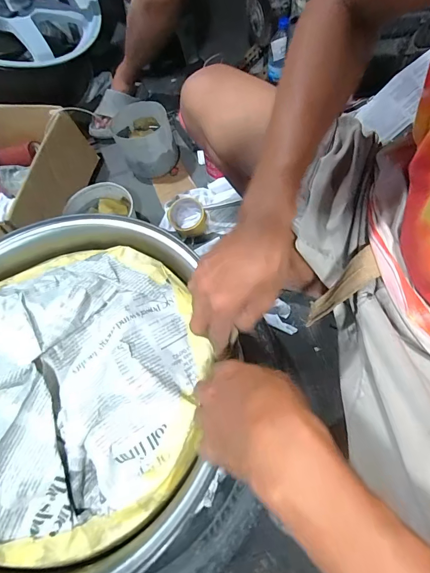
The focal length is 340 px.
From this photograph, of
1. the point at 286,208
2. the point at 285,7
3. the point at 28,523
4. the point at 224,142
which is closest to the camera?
the point at 286,208

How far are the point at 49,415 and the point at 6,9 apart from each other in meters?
1.157

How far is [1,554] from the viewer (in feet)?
1.220

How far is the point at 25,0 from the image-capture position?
0.853m

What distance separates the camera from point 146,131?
91.0cm

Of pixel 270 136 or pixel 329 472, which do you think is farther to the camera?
pixel 270 136

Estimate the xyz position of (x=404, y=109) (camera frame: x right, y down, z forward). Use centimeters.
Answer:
(39.4, -37.5, 65.3)

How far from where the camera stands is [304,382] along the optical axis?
2.220 ft

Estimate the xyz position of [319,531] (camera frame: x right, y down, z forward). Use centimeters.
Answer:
(5.7, 12.9, 20.9)

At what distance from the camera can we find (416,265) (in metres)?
0.323

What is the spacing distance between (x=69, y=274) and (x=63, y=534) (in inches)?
10.87

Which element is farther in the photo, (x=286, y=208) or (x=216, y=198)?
(x=216, y=198)

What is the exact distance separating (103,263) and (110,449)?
21.4cm

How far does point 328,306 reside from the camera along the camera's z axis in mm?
431

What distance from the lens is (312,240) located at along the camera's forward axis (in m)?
0.490

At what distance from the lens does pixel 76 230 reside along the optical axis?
0.491 metres

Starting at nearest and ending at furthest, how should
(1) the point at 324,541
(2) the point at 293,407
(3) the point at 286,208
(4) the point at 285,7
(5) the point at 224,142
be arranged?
(1) the point at 324,541
(2) the point at 293,407
(3) the point at 286,208
(5) the point at 224,142
(4) the point at 285,7

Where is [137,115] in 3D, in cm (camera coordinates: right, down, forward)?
(-21.3, -47.3, 86.3)

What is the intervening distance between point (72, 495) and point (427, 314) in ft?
1.279

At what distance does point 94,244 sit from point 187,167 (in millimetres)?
502

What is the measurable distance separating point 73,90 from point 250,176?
0.996 metres

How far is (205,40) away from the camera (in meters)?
1.198

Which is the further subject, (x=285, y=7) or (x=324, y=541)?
(x=285, y=7)
